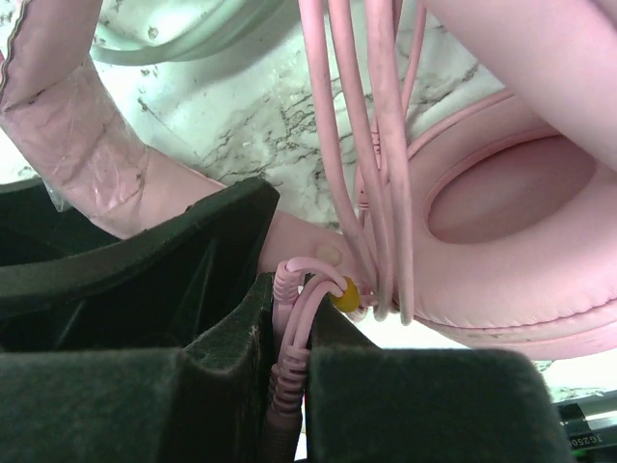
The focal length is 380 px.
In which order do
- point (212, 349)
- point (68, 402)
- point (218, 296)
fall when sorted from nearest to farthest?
point (68, 402) → point (212, 349) → point (218, 296)

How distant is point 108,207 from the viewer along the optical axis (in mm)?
145

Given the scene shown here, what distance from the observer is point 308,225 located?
16.9 cm

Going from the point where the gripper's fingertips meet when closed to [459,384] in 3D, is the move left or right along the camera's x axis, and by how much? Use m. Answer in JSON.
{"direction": "right", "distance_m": 0.018}

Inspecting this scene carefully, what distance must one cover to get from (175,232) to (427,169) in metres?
0.111

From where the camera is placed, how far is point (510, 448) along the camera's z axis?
0.092 ft

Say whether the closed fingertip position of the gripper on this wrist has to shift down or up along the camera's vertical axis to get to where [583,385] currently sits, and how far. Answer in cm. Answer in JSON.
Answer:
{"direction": "down", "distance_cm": 6.3}

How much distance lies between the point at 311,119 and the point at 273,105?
0.020 metres

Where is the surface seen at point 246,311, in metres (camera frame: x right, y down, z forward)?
(-0.018, 0.021, 0.103)

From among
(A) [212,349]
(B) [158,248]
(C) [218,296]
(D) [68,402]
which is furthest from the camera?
(C) [218,296]

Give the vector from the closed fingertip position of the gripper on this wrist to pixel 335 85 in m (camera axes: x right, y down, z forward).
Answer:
(0.017, -0.089, 0.027)

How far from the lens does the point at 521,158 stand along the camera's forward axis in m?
0.155

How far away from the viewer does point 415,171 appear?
0.169m

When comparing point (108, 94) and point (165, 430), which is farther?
point (108, 94)

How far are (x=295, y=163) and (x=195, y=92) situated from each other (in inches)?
2.44

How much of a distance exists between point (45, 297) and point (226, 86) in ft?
0.458

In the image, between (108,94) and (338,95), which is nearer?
(108,94)

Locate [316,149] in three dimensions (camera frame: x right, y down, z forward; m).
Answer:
(0.003, -0.042, 0.189)

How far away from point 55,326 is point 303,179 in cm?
13.2

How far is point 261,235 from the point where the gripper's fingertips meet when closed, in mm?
23

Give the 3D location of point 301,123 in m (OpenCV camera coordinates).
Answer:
(-0.005, -0.054, 0.186)

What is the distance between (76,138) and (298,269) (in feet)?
0.306

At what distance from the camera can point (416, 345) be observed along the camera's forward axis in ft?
0.706

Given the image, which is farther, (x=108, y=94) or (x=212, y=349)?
(x=108, y=94)

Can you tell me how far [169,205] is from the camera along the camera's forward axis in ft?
0.499

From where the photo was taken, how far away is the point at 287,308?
10.4 centimetres

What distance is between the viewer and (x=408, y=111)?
17.4 cm
